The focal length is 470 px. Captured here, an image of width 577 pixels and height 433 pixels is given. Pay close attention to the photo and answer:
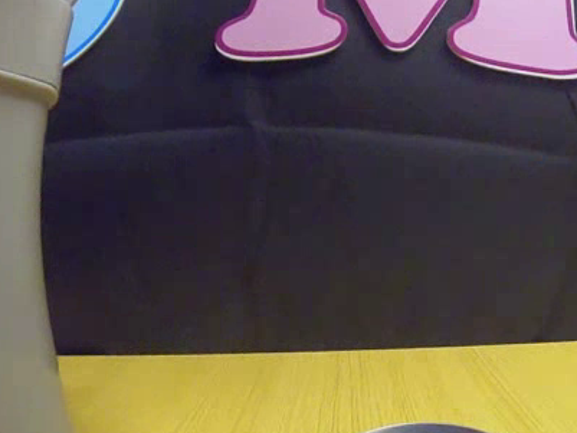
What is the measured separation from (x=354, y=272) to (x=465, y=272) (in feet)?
0.361

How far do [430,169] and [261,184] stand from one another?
0.155m

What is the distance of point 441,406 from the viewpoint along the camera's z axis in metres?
0.330

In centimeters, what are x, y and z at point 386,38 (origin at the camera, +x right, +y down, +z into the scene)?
(7.4, -19.2, 39.4)

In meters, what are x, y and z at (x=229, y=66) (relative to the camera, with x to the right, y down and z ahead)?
(-0.063, -0.161, 0.413)

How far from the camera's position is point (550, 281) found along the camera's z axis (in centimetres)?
41.5

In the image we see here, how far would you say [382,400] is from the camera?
351mm

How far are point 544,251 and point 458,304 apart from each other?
0.110m

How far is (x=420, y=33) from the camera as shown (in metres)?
0.390

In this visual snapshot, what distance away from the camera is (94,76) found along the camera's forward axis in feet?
1.377

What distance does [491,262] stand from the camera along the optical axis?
0.419 meters

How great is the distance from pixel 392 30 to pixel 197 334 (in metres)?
0.386

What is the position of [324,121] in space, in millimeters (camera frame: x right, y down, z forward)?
(28, -99, 414)

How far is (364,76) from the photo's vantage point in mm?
403

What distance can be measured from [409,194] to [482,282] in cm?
12.6

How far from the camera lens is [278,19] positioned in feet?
1.317

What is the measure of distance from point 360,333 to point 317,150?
210mm

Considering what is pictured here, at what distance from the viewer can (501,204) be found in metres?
0.408
